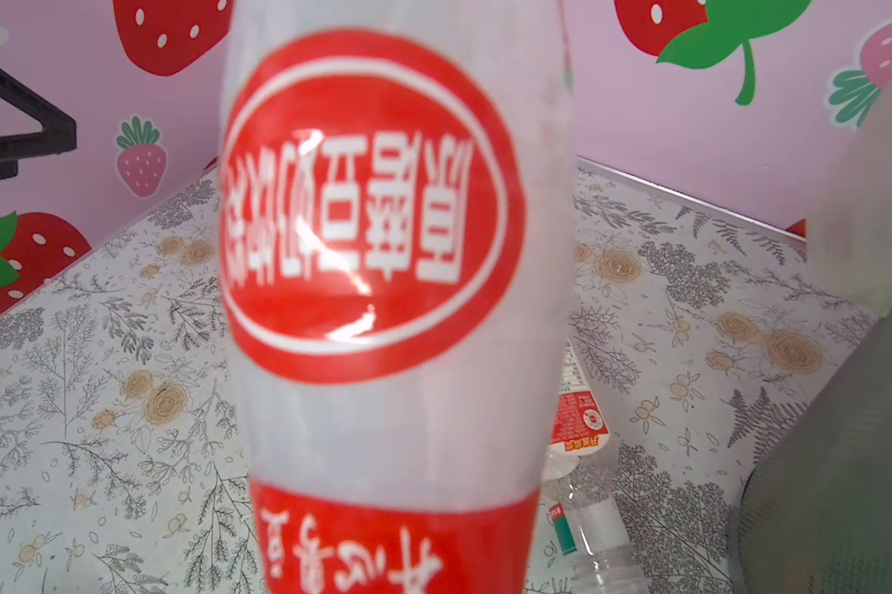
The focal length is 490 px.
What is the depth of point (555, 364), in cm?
6.3
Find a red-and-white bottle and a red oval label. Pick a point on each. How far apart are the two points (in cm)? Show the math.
Red-and-white bottle: pixel (399, 153), depth: about 5.4 cm
Red oval label: pixel (375, 207), depth: about 5.4 cm
Difference across the image: about 0.6 cm
Depth difference = 5.4 - 5.4 = 0.0 cm
Straight-line distance = sqrt(difference across the image^2 + depth difference^2) = sqrt(0.6^2 + 0.0^2) = 0.6 cm
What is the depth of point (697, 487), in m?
0.336
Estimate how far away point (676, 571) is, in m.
0.309
